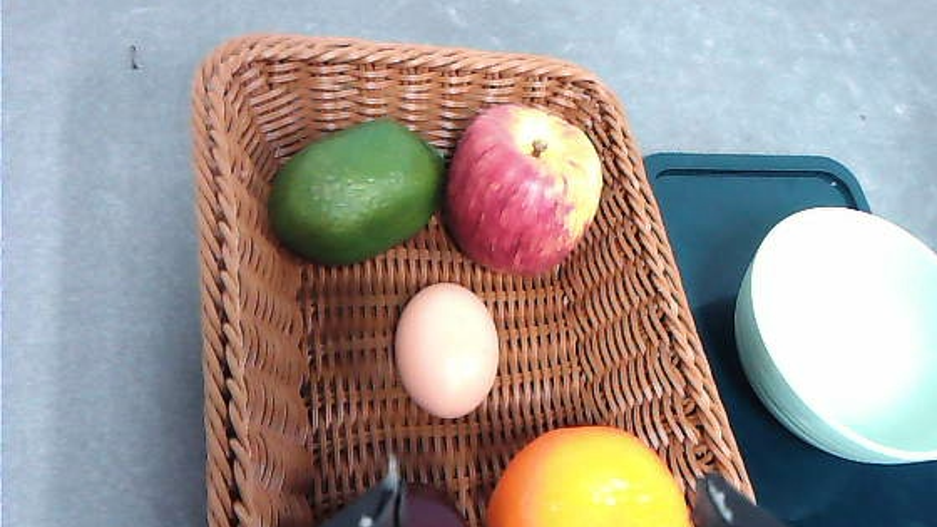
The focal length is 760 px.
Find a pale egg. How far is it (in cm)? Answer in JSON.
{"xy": [444, 338], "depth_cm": 31.4}
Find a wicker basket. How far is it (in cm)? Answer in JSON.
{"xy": [307, 405], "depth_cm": 32.5}
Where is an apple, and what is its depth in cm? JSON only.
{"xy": [526, 171], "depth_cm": 32.6}
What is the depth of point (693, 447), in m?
0.323
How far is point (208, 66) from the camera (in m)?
0.323
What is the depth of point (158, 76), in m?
0.387
